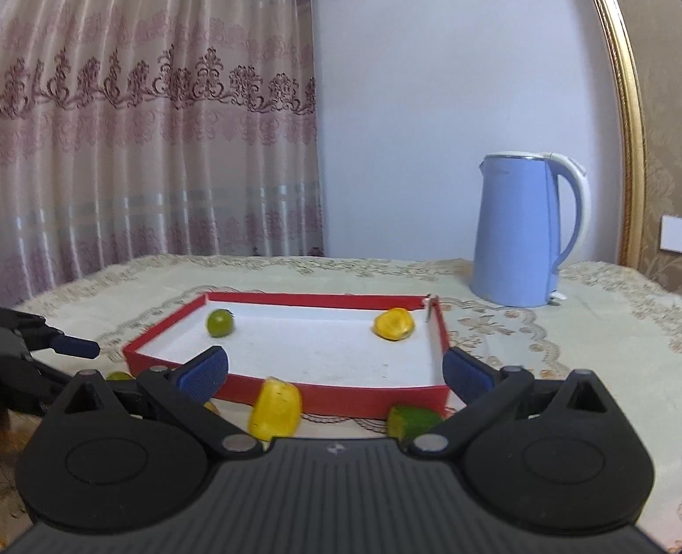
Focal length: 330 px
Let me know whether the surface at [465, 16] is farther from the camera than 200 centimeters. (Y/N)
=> N
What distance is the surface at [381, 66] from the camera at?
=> 117.1 centimeters
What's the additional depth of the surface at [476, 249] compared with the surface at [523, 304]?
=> 6.6 centimeters
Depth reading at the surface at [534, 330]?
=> 36.5 centimeters
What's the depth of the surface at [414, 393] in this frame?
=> 22.5 centimeters
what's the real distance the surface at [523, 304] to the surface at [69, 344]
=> 57.4 centimeters
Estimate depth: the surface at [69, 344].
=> 22.8 centimeters
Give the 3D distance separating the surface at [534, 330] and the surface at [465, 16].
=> 129.1 centimeters
